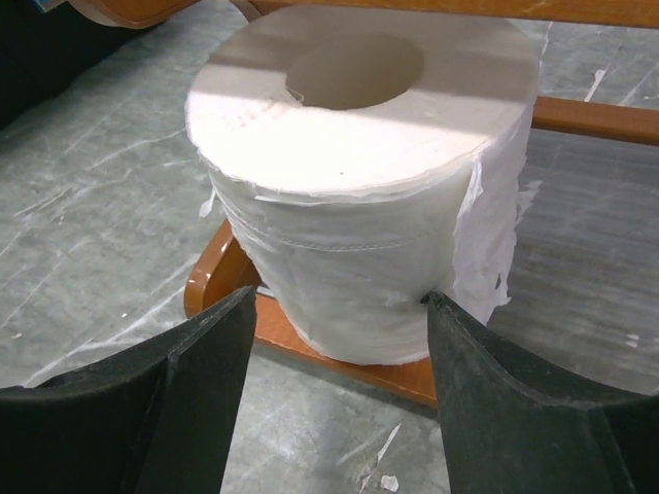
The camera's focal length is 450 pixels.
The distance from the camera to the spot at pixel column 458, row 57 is 11.7 cm.
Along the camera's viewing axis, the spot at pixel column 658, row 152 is 23.7 cm out.
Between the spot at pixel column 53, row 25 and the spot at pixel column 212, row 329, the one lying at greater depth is the spot at pixel column 53, row 25.
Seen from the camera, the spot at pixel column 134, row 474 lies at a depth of 7.3 cm.
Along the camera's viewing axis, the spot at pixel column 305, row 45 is 13.1 cm out.
